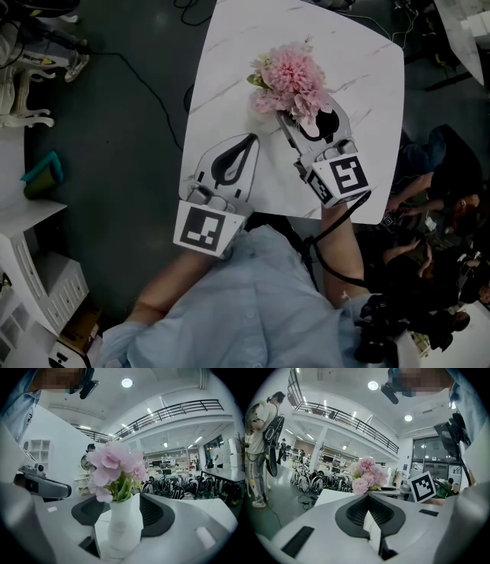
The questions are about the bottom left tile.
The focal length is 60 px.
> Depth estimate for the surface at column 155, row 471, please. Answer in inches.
119.5in.
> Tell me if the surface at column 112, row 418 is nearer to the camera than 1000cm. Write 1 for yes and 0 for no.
1
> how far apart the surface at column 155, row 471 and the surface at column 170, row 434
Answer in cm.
217.8cm.
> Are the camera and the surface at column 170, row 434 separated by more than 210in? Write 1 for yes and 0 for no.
0
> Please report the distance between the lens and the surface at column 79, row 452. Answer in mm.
1648mm.
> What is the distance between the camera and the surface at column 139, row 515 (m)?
0.253m.
